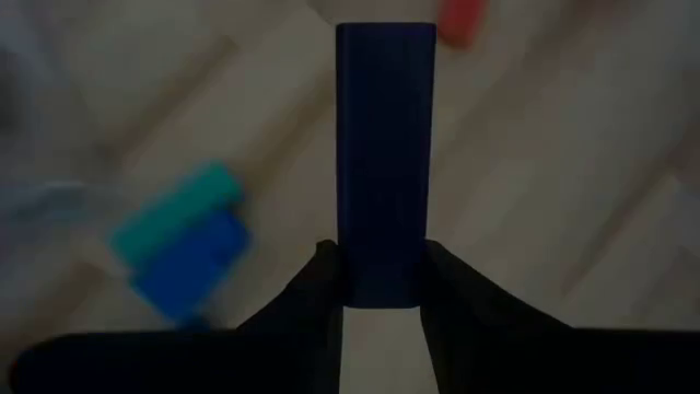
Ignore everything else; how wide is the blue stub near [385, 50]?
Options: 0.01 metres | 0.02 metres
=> 0.02 metres
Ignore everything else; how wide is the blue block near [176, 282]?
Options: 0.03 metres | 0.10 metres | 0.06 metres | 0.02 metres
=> 0.03 metres
